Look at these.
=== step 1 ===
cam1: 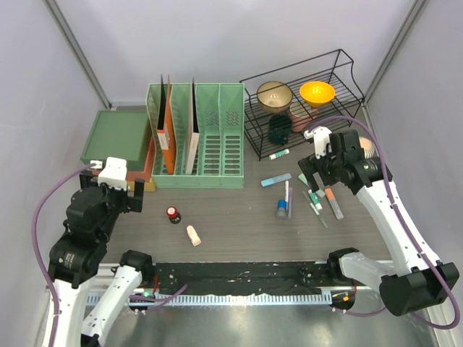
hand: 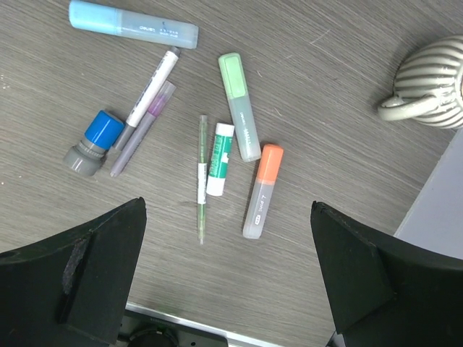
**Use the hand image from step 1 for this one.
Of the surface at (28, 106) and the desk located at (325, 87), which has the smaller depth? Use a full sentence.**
Of the surface at (28, 106) and the desk located at (325, 87), the shallower in depth is the surface at (28, 106).

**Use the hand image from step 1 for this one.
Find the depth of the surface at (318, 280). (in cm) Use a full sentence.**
The distance between the lens and the surface at (318, 280) is 39.9 cm.

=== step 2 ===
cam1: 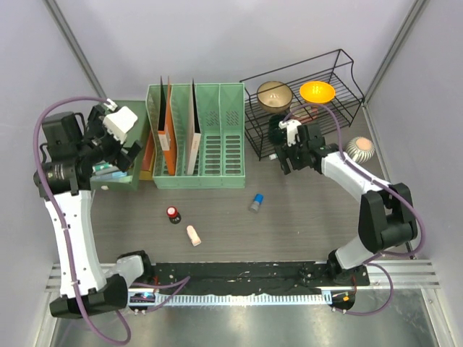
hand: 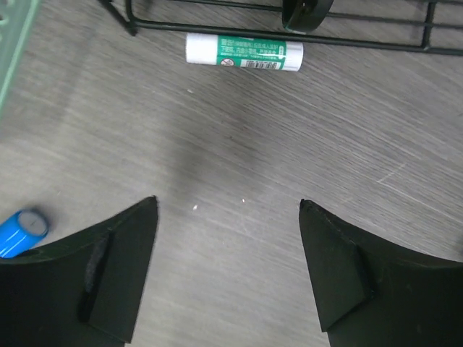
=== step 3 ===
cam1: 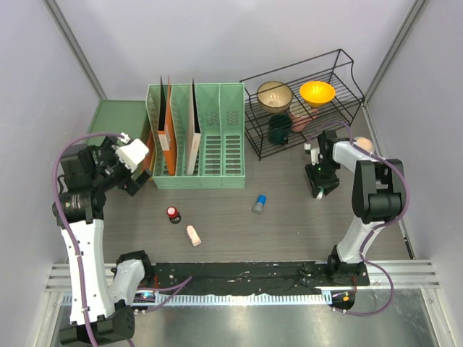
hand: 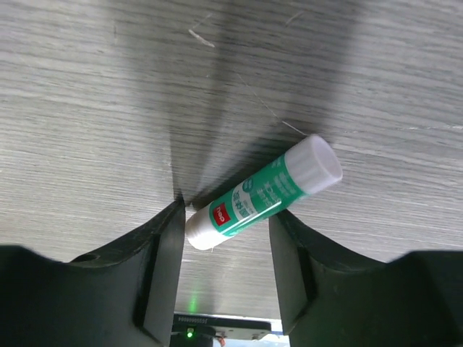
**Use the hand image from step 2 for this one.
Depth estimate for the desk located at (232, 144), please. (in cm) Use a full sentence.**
The depth at the desk located at (232, 144) is 22.2 cm.

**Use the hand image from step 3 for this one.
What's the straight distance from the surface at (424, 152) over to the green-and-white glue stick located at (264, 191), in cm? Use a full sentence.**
From the surface at (424, 152) to the green-and-white glue stick located at (264, 191) it is 6.8 cm.

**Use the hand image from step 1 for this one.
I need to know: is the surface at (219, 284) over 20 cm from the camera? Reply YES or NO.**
YES

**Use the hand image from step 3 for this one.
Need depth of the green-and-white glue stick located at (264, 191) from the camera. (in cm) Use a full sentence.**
Relative to the camera, the green-and-white glue stick located at (264, 191) sits at a depth of 11.6 cm.

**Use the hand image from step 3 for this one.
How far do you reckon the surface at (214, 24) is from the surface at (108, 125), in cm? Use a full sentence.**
The vector from the surface at (214, 24) to the surface at (108, 125) has a length of 5.7 cm.

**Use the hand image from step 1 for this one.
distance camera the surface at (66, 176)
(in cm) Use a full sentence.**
The camera sees the surface at (66, 176) at a depth of 30.4 cm.

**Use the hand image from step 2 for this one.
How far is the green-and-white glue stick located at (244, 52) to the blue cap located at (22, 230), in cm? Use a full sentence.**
The estimated distance from the blue cap located at (22, 230) to the green-and-white glue stick located at (244, 52) is 20.0 cm.

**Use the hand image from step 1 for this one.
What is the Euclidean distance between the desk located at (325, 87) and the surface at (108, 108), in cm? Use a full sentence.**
From the desk located at (325, 87) to the surface at (108, 108) it is 24.5 cm.

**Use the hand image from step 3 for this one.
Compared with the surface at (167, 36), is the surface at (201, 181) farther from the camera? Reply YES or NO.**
YES

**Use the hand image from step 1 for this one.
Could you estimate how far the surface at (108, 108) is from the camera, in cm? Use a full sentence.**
The surface at (108, 108) sits 29.5 cm from the camera.

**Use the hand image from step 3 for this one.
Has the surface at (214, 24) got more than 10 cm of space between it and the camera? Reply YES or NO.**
NO

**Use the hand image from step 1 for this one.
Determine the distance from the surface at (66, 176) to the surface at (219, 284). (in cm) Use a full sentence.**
The distance of the surface at (66, 176) from the surface at (219, 284) is about 22.8 cm.

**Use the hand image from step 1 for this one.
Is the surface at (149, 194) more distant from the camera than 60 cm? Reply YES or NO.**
NO

